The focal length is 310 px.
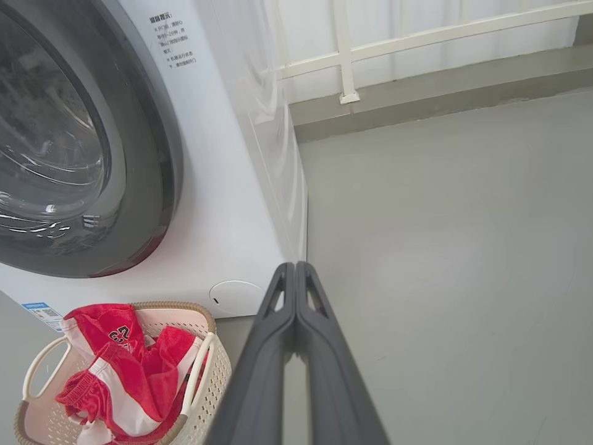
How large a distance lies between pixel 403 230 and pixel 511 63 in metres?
0.943

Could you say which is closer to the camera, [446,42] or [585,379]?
[585,379]

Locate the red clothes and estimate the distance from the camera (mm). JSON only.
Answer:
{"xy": [137, 377], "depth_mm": 423}

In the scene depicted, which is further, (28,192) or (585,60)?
(585,60)

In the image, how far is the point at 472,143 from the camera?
3.207 feet

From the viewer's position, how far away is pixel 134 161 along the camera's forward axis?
353 millimetres

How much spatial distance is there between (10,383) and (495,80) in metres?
1.668

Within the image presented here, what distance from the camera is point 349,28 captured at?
1.127m

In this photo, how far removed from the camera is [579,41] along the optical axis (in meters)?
1.145

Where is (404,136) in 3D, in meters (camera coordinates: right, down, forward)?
(0.378, -0.300, 1.110)

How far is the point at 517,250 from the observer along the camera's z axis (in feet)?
2.006

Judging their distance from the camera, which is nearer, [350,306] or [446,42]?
[350,306]

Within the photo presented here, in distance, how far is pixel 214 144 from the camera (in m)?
0.368

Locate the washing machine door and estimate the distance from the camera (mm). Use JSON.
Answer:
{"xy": [143, 148], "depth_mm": 341}

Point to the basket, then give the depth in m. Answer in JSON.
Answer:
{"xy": [215, 372], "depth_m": 0.424}

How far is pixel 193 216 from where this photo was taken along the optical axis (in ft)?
1.433

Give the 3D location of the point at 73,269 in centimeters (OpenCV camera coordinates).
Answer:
(-36.3, 7.6, 46.7)

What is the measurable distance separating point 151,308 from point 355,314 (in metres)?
0.378

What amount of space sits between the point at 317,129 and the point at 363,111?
0.588 feet

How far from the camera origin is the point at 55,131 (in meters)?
0.411
